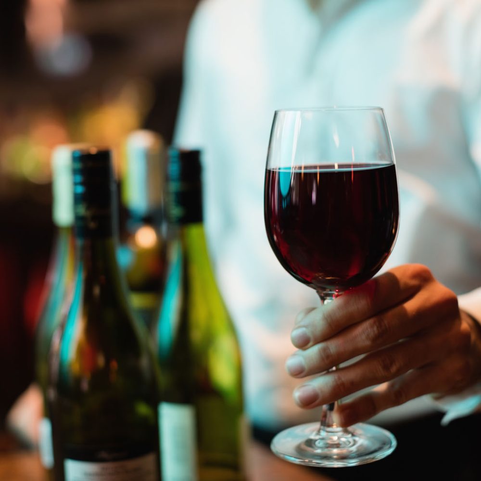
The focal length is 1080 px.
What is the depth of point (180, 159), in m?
0.72
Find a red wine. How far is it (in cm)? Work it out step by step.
Position in the image: (332, 221)
Endpoints: (265, 222), (397, 220)
Size in the image = √((397 - 265)² + (222 - 220)²) = 132 px
True size ≈ 7.0 cm
Depth = focal length · true size / size in the image = 1080 · 7.0 / 132 = 57.3 cm
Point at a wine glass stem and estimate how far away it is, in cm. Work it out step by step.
Position in the image: (328, 408)
Endpoints: (328, 292), (328, 434)
Size in the image = 434 - 292 = 142 px
True size ≈ 7.8 cm
Depth = focal length · true size / size in the image = 1080 · 7.8 / 142 = 59.3 cm
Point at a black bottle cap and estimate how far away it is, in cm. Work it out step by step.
Position in the image: (93, 191)
Endpoints: (91, 147), (94, 235)
Size in the image = √((94 - 91)² + (235 - 147)²) = 88 px
True size ≈ 5.6 cm
Depth = focal length · true size / size in the image = 1080 · 5.6 / 88 = 68.7 cm
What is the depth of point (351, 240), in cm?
56.7
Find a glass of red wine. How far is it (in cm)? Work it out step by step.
Position in the image: (331, 239)
Endpoints: (331, 109), (334, 465)
Size in the image = √((334 - 331)² + (465 - 109)²) = 356 px
True size ≈ 18.9 cm
Depth = focal length · true size / size in the image = 1080 · 18.9 / 356 = 57.3 cm
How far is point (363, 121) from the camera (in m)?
0.58
